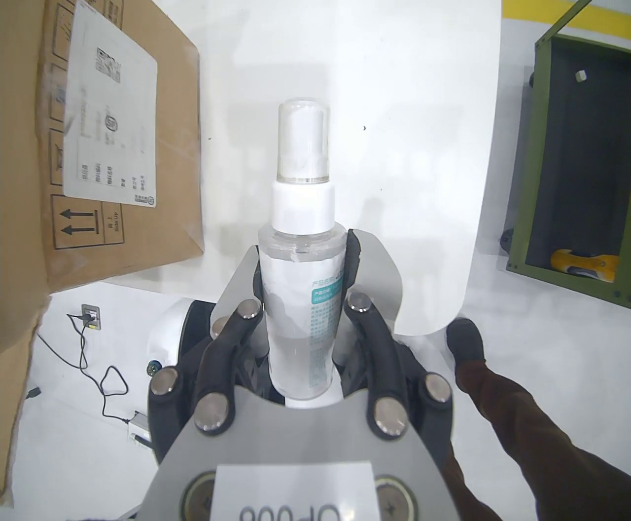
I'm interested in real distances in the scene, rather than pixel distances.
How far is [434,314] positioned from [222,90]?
341mm

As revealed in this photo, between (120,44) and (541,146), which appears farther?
(541,146)

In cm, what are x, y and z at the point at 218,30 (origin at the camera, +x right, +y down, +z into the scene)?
(-9.8, -26.5, 26.1)

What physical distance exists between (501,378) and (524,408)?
0.453ft

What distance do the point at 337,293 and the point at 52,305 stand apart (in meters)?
1.762

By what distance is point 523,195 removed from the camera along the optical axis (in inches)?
24.29

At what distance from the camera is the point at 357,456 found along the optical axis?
51 mm

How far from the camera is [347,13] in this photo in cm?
23.0

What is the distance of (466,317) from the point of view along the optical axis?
2.612 ft

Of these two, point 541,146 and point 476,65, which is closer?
point 476,65

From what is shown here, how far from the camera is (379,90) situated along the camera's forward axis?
0.234m

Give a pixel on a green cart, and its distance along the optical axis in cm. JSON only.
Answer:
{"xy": [534, 167], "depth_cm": 59.6}

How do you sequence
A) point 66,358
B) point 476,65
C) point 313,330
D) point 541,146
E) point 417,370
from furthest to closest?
1. point 66,358
2. point 541,146
3. point 476,65
4. point 313,330
5. point 417,370

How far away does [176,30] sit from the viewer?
222 mm

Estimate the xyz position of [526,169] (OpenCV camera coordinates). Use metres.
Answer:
(0.636, -0.245, 0.613)

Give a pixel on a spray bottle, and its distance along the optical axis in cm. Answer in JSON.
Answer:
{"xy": [300, 277], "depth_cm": 9.6}

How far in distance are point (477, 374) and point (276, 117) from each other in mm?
881

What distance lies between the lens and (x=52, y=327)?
122.2 cm

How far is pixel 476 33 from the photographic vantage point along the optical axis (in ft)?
0.678
